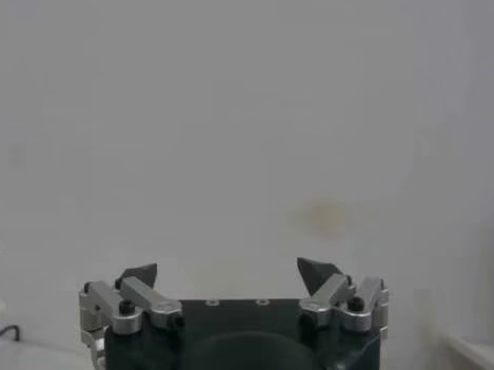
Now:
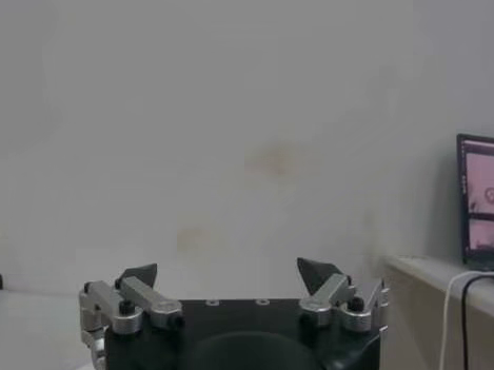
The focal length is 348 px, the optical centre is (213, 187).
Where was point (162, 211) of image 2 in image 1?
[190, 269]
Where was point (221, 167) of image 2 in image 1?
[257, 224]
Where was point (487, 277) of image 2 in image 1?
out of view
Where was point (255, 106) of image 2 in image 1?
[296, 160]
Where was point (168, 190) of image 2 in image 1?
[197, 246]
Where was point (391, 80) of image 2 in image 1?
[451, 136]
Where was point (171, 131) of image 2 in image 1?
[204, 183]
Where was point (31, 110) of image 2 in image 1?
[63, 155]
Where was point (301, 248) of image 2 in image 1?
hidden
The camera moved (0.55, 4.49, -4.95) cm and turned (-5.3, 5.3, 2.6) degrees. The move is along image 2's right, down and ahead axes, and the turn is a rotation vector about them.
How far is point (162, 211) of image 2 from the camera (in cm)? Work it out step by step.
Match in image 1: (190, 269)
Lens distortion: small
With the camera's turn undone = (190, 269) rotated by (5.3, -5.3, -2.6) degrees = (161, 238)
Disparity in y = 238 - 211 = 27 px
Pixels from centre = 238 - 187 = 51 px
Depth = (focal length · move down - pixels from centre · move ahead) / disparity = (348 · 4.49 - 51 · (-4.95)) / 27 = (1562.52 - (-252.45)) / 27 = 1814.97 / 27 = 67.2 cm
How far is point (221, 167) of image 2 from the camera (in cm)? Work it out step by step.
Match in image 1: (257, 224)
Lens distortion: small
With the camera's turn undone = (257, 224) rotated by (5.3, -5.3, -2.6) degrees = (225, 190)
Disparity in y = 190 - 167 = 23 px
Pixels from centre = 190 - 187 = 3 px
Depth = (focal length · move down - pixels from centre · move ahead) / disparity = (348 · 4.49 - 3 · (-4.95)) / 23 = (1562.52 - (-14.85)) / 23 = 1577.37 / 23 = 68.6 cm
